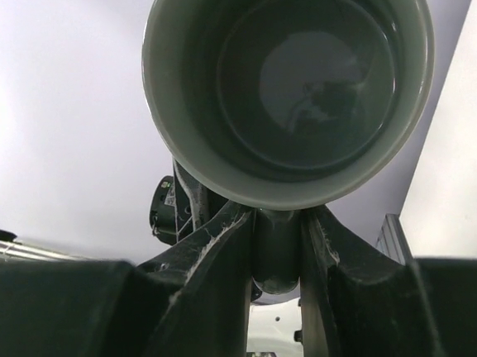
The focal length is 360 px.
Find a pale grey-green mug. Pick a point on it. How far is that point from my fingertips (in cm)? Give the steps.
Where the fingertips would meet: at (277, 200), depth ≈ 14.9 cm
Pale grey-green mug: at (289, 47), depth ≈ 13.8 cm
Ahead = object depth - fingertip depth = 13.8 - 14.9 = -1.1 cm
Right of the fingertips ≈ 0.5 cm
Down from the fingertips ≈ -6.0 cm
Total distance = √(ahead² + right² + down²) = √((-1.1)² + 0.5² + (-6.0)²) = 6.1 cm
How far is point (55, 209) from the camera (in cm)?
82.4
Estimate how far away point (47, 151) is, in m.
0.769
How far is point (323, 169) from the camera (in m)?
0.129
